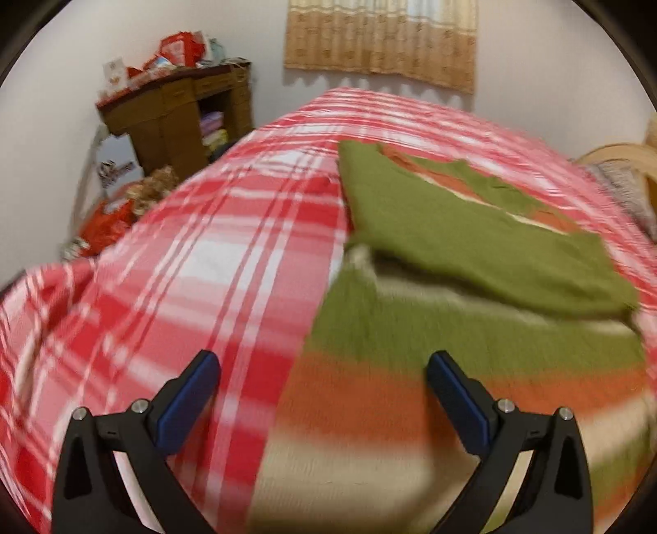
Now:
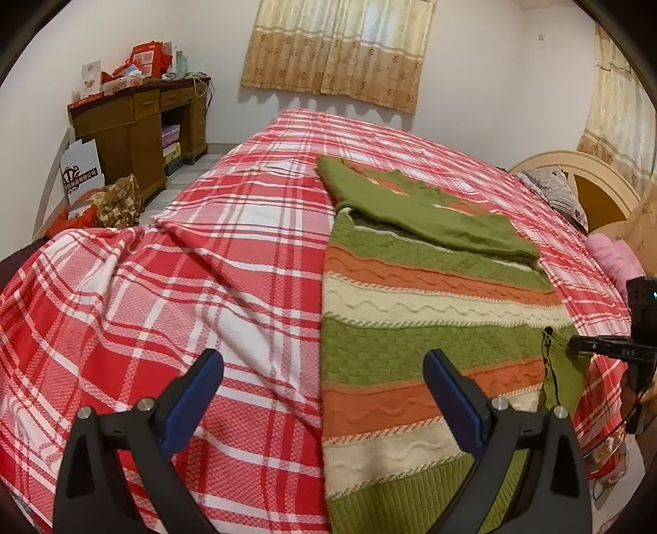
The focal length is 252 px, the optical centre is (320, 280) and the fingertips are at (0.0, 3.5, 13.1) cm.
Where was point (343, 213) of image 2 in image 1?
[353, 265]
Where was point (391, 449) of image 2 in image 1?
out of view
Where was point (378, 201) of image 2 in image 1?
[429, 228]
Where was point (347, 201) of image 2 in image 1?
[369, 233]
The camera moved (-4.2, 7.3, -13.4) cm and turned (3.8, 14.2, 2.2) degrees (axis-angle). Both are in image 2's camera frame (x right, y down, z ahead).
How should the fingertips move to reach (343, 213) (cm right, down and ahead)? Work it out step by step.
Match in image 1: (353, 265)
Lens distortion: small
With the camera's turn undone = (353, 265) rotated by (-3.8, -14.2, -2.2) degrees = (290, 282)
Parallax in y = 282 - 213 = 69 px
Pixels from centre = 282 - 280 = 2 px
Depth = (focal length * move down - pixels from centre * move ahead) / parallax = (252 * 7.3 - 2 * (-13.4)) / 69 = (1839.6 - (-26.8)) / 69 = 1866.4 / 69 = 27.0 cm
Right of the camera ~ 2.5 cm
Down from the camera ~ -7.4 cm
Offset = (right, down, depth) - fingertips = (2.5, -7.4, 27.0) - (0.0, 3.5, 13.1) = (2.5, -10.9, 13.9) cm
Between the fingers? no
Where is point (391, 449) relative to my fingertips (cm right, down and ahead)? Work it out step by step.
Match in image 1: out of view, so can't triangulate
Depth ~ 13.8 cm
Right of the camera ~ 4.8 cm
Down from the camera ~ 11.5 cm
Offset = (right, down, depth) - fingertips = (4.8, 11.5, 13.8) - (0.0, 3.5, 13.1) = (4.8, 8.0, 0.7) cm
Between the fingers? no
